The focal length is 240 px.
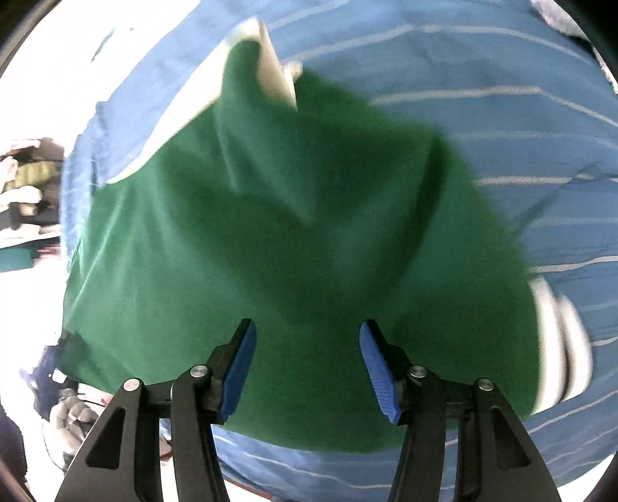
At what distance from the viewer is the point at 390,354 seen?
0.277 feet

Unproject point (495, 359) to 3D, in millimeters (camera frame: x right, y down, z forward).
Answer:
(114, 64, 102)

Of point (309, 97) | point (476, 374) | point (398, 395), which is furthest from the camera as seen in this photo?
point (309, 97)

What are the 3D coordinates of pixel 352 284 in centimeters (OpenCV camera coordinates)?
(2.4, 1.8, 13.2)

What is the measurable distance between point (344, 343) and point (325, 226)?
0.068 meters

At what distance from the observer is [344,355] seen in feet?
0.423

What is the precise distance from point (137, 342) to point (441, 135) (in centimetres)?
29.3

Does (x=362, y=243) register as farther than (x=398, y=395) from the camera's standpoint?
Yes

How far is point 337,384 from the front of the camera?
0.127m

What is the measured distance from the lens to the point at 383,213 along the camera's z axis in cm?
12.8

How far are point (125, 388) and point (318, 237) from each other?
124mm

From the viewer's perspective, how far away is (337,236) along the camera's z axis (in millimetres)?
136

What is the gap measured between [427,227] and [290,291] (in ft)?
0.286

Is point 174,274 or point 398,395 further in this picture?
point 174,274

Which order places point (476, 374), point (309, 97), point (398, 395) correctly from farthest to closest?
point (309, 97) → point (476, 374) → point (398, 395)

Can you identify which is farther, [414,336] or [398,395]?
[414,336]

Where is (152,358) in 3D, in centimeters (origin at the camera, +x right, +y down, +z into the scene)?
(-13.8, 9.4, 16.4)

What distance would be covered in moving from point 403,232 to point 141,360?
23.9 centimetres

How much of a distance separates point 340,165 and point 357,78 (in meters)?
0.073

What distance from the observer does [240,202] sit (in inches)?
6.27

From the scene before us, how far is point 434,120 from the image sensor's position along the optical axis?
0.391ft

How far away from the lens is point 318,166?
0.138m

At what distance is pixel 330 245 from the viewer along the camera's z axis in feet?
0.449
